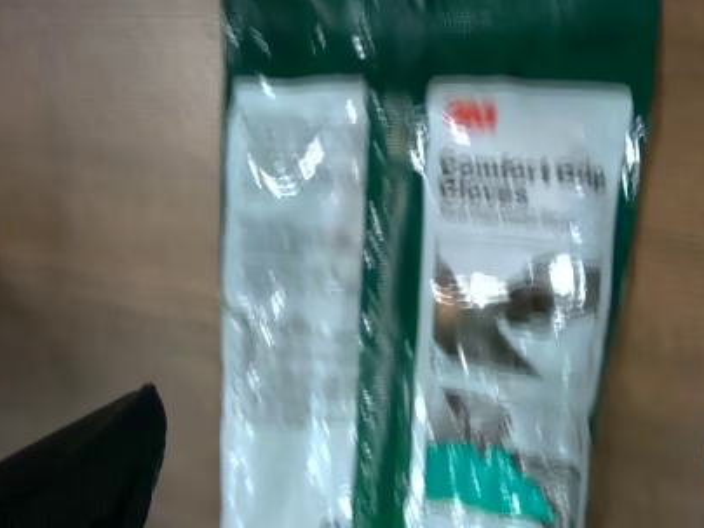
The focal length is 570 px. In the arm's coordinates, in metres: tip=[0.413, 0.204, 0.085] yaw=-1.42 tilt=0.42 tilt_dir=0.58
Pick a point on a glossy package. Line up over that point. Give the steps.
Glossy package: at (440, 81)
Going straight down, the gripper lands at: (485, 314)
Gap right in the image ~ -0.015 m
Gap up in the image ~ 0.071 m
Image right, in the arm's axes = (cos(yaw), sin(yaw)) = (cos(-1.42), sin(-1.42)) = (0.150, -0.989)
Image up, in the arm's axes = (-sin(yaw), cos(yaw)) = (0.989, 0.150)
Move = gap right * image right + gap up * image up = -0.015 * (0.150, -0.989) + 0.071 * (0.989, 0.150) = (0.068, 0.025) m
Goal = tip + move = (0.413, 0.204) + (0.068, 0.025) = (0.481, 0.229) m
Length of the move = sqrt(0.068**2 + 0.025**2) = 0.072 m
Lined up to begin with (within 0.02 m)? 0.072 >= 0.02, so no
